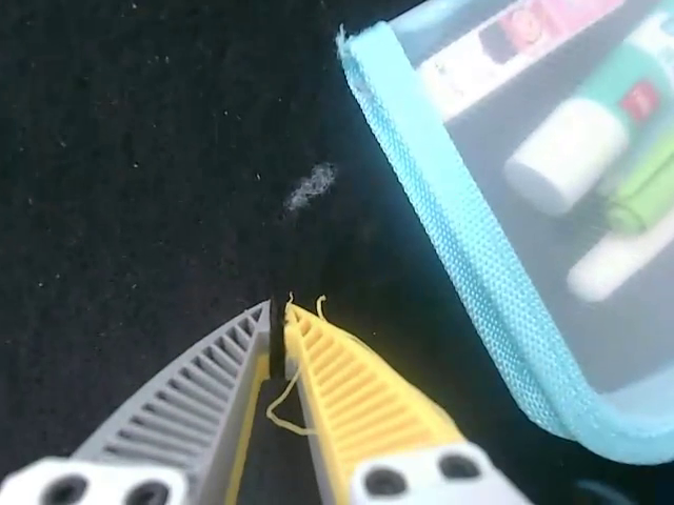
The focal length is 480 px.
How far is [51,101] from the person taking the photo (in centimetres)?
15.3

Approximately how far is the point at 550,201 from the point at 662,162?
0.106ft

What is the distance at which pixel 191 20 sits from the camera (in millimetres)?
150

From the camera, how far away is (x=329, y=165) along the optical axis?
0.14 meters

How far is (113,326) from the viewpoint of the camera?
0.476ft

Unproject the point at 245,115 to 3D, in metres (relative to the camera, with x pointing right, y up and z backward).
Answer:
(-0.024, 0.040, -0.146)

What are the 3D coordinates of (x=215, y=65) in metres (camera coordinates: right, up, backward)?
(-0.034, 0.056, -0.149)

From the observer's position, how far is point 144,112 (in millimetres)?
145

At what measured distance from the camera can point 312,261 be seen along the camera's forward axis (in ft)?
0.46

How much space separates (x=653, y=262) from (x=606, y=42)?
0.207ft

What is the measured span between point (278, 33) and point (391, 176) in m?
0.06

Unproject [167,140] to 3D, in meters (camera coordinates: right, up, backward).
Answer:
(-0.046, 0.031, -0.141)

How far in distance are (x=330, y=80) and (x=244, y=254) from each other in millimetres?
58

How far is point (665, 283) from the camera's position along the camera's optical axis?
5.17 inches

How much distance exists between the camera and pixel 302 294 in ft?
0.46

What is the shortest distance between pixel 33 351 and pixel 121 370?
2.9 centimetres

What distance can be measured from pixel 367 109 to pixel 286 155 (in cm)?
2.7

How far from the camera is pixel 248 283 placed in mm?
142
